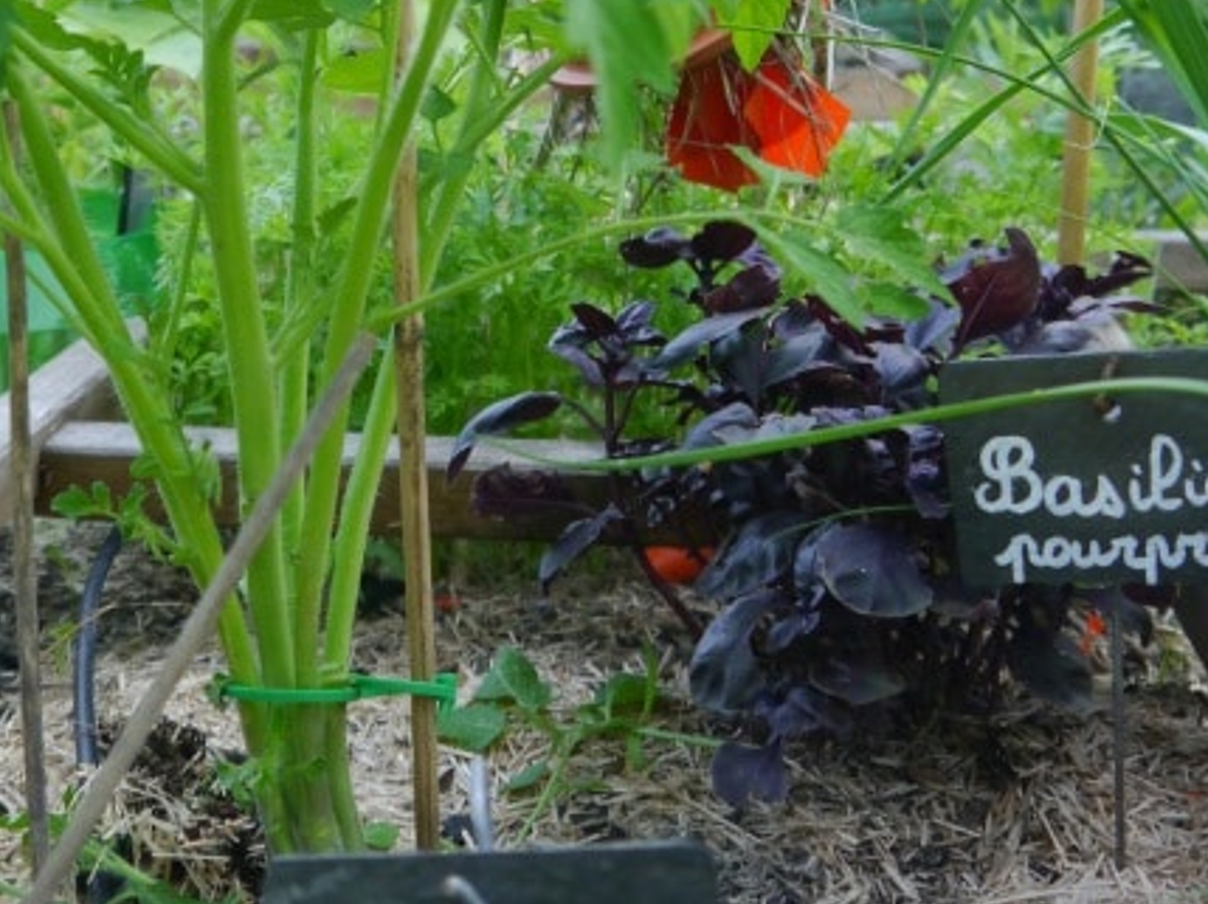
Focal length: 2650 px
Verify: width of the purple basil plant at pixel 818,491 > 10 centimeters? Yes
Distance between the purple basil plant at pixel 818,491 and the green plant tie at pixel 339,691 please 0.226 meters
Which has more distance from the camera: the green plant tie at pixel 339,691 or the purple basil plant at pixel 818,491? The purple basil plant
